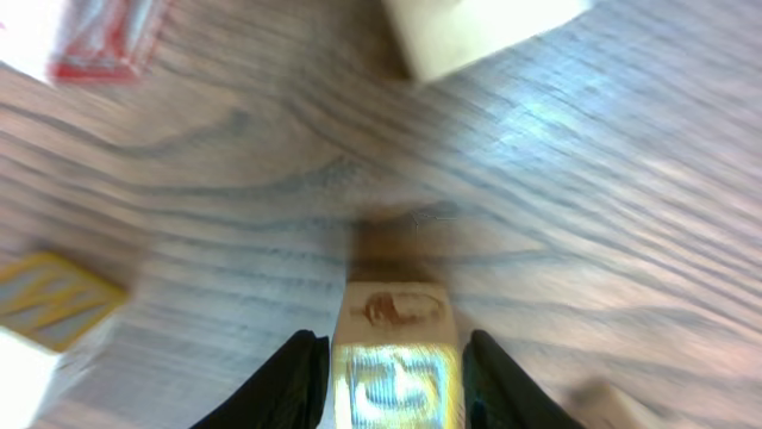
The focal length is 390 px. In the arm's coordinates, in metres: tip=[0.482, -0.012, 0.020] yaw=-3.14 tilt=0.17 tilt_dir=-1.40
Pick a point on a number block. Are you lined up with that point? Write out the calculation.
Number block: pixel (398, 391)
Going straight down, the gripper lands at: (378, 352)
Error right in the image: about 0.005 m
Error up in the image: about -0.004 m
Image right, in the arm's axes = (cos(yaw), sin(yaw)) = (cos(-3.14), sin(-3.14)) = (-1.000, -0.002)
Image up, in the arm's axes = (-sin(yaw), cos(yaw)) = (0.002, -1.000)
Move = error right * image right + error up * image up = 0.005 * (-1.000, -0.002) + (-0.004) * (0.002, -1.000) = (-0.005, 0.004) m
New position = tip + move = (0.482, -0.012) + (-0.005, 0.004) = (0.477, -0.008) m
Length of the move = sqrt((-0.005)^2 + 0.004^2) = 0.006 m
Lined up (within 0.02 m)? 0.006 < 0.02, so yes
